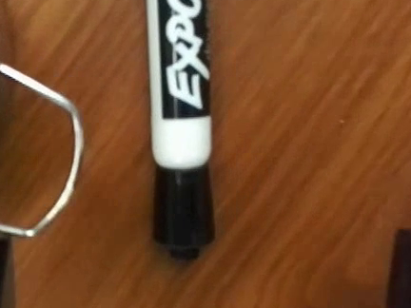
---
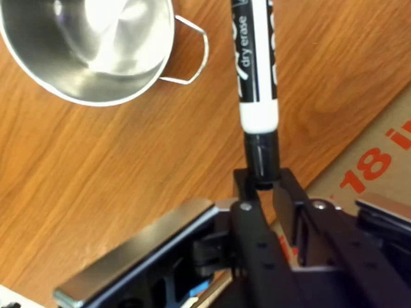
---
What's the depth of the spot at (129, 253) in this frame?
10 cm
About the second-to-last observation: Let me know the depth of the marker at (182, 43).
19 cm
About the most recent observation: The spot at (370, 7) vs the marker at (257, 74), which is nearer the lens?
the marker at (257, 74)
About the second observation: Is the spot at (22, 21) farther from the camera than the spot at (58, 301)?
yep
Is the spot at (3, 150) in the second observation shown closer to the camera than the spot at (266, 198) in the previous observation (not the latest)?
nope
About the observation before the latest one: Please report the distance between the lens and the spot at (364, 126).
22 cm
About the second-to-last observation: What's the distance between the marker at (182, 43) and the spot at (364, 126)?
6 cm
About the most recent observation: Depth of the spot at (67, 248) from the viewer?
33 cm
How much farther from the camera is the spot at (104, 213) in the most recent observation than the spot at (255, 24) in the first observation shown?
10 cm
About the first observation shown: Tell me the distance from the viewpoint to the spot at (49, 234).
21 cm
